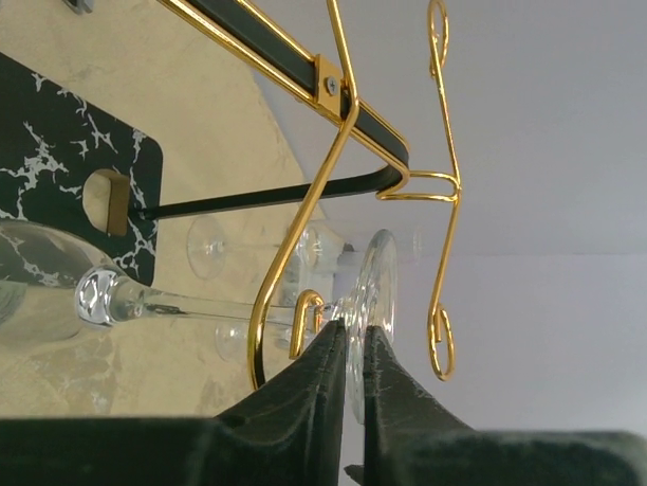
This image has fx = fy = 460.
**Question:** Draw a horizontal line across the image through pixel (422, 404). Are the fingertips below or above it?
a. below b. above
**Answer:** b. above

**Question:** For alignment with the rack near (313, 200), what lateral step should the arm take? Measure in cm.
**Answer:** left: 1.5 cm

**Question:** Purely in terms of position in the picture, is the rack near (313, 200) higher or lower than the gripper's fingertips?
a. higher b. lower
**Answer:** a. higher

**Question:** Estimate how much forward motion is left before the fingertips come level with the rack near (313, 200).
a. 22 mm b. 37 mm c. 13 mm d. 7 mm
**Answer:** b. 37 mm

